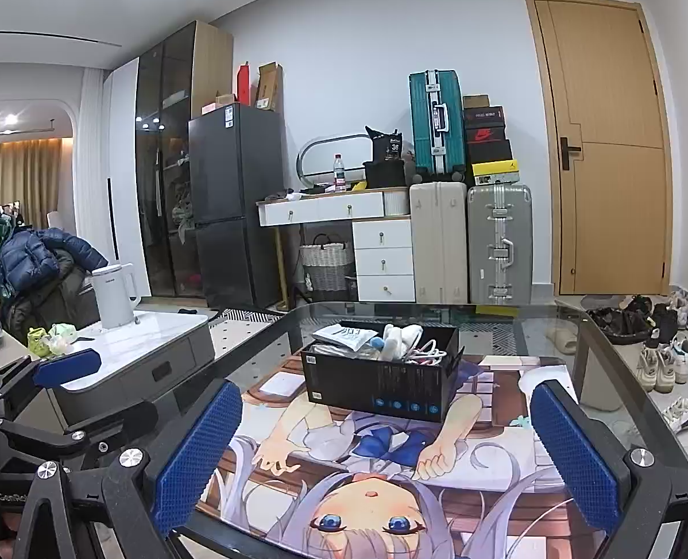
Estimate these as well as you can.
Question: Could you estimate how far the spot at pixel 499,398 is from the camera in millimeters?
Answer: About 386 millimetres

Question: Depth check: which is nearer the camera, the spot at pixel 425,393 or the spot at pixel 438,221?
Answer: The spot at pixel 425,393

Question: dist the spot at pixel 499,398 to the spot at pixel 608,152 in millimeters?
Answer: About 2175 millimetres

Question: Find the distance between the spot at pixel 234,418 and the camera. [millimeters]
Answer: About 97 millimetres

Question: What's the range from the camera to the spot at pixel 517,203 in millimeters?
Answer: About 1568 millimetres

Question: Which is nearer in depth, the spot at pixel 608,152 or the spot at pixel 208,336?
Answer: The spot at pixel 208,336

